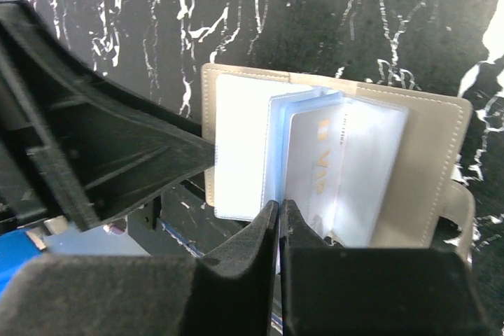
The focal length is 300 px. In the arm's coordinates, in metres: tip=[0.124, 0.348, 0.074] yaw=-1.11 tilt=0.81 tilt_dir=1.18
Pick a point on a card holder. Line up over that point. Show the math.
Card holder: pixel (425, 197)
Where the gripper would land: (334, 175)
Error right in the image ≈ 0.059 m
Error up in the image ≈ 0.002 m
Image right, in the arm's axes = (cos(yaw), sin(yaw)) = (cos(-1.11), sin(-1.11)) = (0.445, -0.896)
Image up, in the arm's axes = (-sin(yaw), cos(yaw)) = (0.896, 0.445)
Move = error right × image right + error up × image up = 0.059 × (0.445, -0.896) + 0.002 × (0.896, 0.445) = (0.028, -0.052) m
Goal = tip + move = (0.124, 0.348) + (0.028, -0.052) = (0.152, 0.296) m
Length of the move = √(0.028² + (-0.052)²) = 0.059 m
Lined up to begin with (within 0.02 m)? 0.059 ≥ 0.02, so no
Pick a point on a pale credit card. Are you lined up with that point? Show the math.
Pale credit card: pixel (318, 125)
Where the gripper would land: (334, 175)
Error right in the image ≈ 0.009 m, after correcting for the viewing angle (in raw pixels, the point is left of the landing spot)
Error up in the image ≈ 0.038 m
Image right, in the arm's axes = (cos(yaw), sin(yaw)) = (cos(-1.11), sin(-1.11)) = (0.445, -0.896)
Image up, in the arm's axes = (-sin(yaw), cos(yaw)) = (0.896, 0.445)
Move = error right × image right + error up × image up = 0.009 × (0.445, -0.896) + 0.038 × (0.896, 0.445) = (0.038, 0.009) m
Goal = tip + move = (0.124, 0.348) + (0.038, 0.009) = (0.162, 0.357) m
Length of the move = √(0.038² + 0.009²) = 0.039 m
Lined up (within 0.02 m)? 0.039 ≥ 0.02, so no
